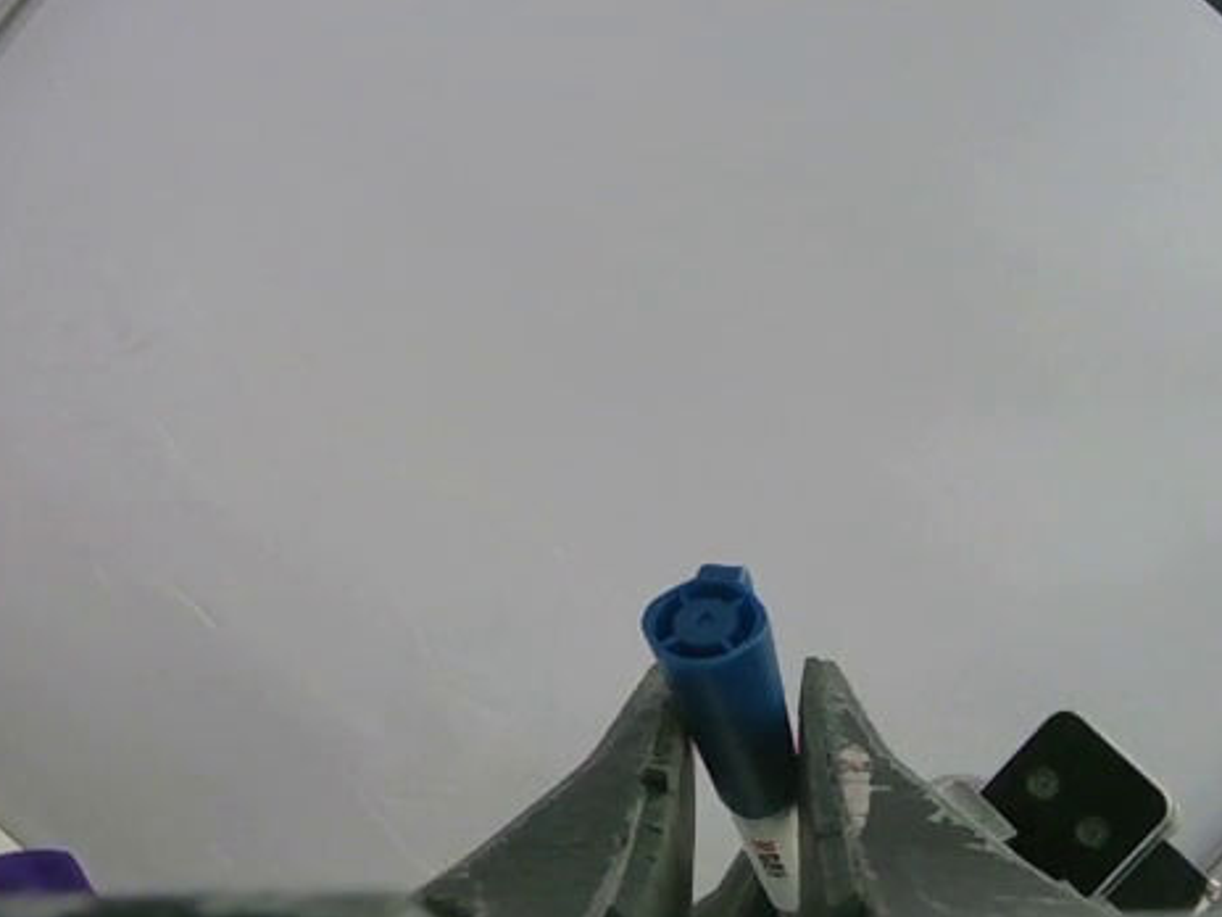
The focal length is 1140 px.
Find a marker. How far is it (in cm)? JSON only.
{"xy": [707, 628], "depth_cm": 11.7}
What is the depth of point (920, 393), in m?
0.76
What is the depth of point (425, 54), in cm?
76.1
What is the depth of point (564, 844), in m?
0.09
